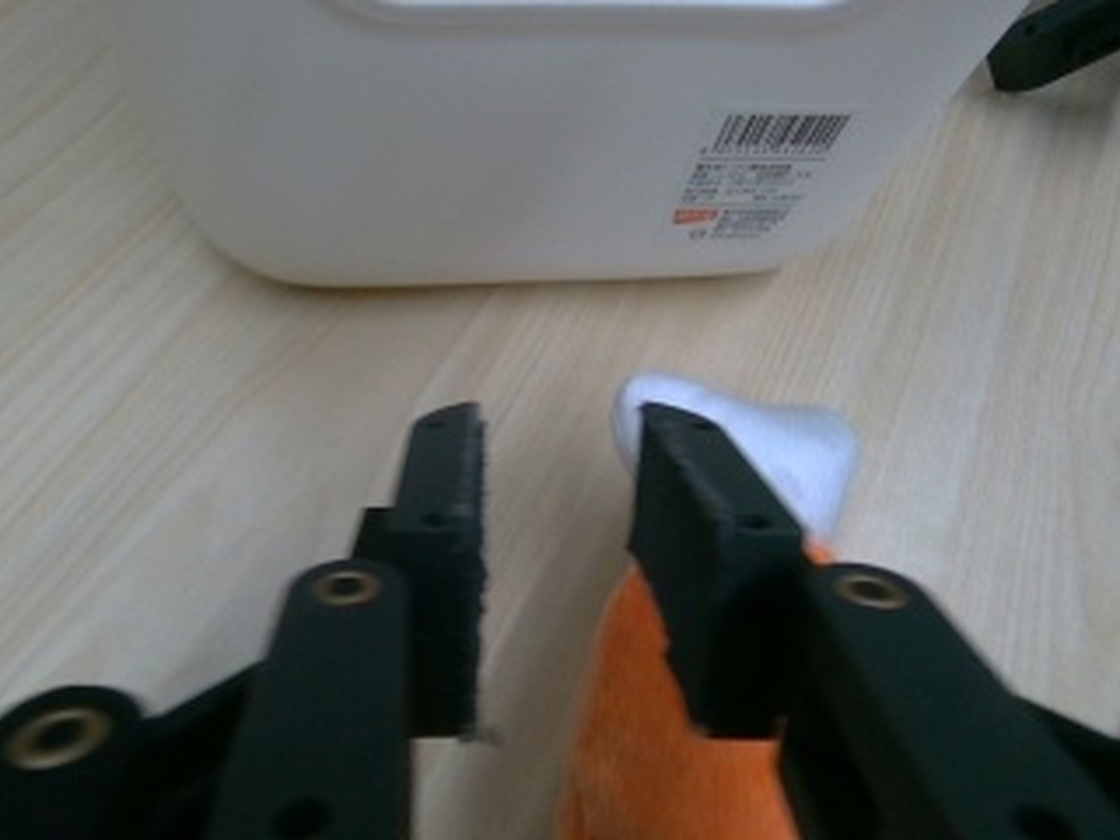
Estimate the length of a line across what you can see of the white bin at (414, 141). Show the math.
Real size ≈ 14.9 cm
Opposite edges: (159, 143), (908, 143)
Apparent size = 908 − 159 = 749 px
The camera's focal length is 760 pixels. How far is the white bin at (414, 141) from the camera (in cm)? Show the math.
Distance from the camera = focal length × real size ÷ apparent size = 760 × 14.9 ÷ 749 = 15.1 cm
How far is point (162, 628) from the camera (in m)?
0.156
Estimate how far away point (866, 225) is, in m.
0.213
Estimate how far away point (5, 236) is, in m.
0.193
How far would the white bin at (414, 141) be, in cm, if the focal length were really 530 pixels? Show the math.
Distance from the camera = focal length × real size ÷ apparent size = 530 × 14.9 ÷ 749 = 10.5 cm
